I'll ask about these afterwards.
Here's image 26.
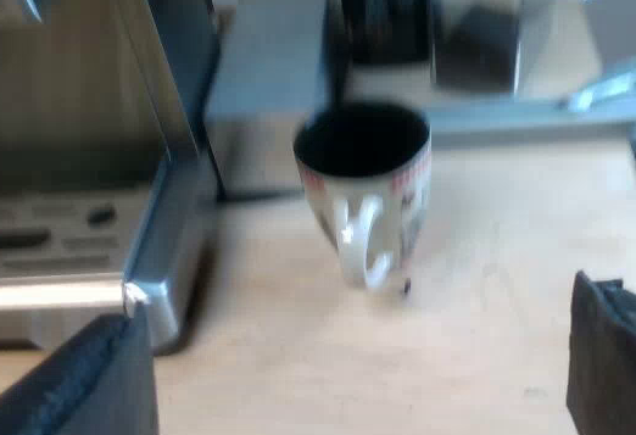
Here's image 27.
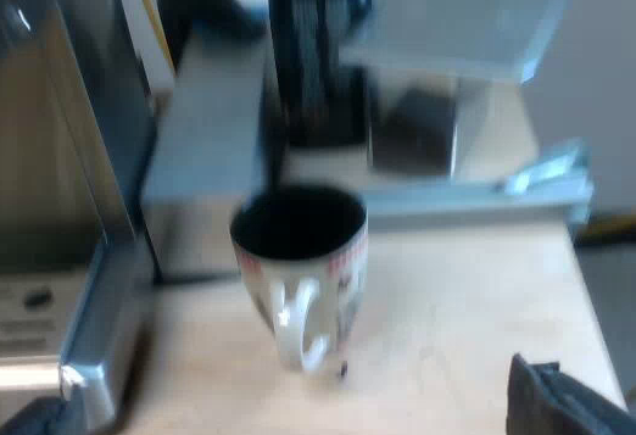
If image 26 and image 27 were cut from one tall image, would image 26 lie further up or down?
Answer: down
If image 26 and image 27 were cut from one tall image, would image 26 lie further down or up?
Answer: down
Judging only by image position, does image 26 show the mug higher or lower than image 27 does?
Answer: higher
